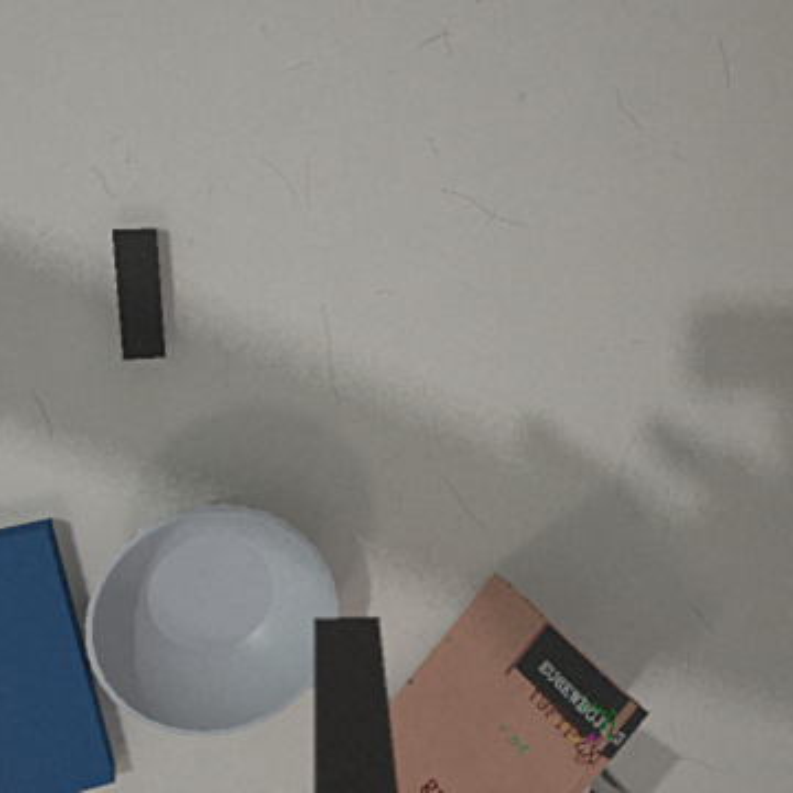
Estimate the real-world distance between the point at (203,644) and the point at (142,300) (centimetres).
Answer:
18.3
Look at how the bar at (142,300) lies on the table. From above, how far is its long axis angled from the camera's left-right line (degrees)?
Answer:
90
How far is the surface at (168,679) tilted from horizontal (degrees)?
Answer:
47
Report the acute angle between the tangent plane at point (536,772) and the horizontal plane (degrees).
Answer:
70
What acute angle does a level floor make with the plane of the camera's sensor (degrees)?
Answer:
21
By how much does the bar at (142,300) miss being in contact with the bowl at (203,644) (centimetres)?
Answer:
7.2
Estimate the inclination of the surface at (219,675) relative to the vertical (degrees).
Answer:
49
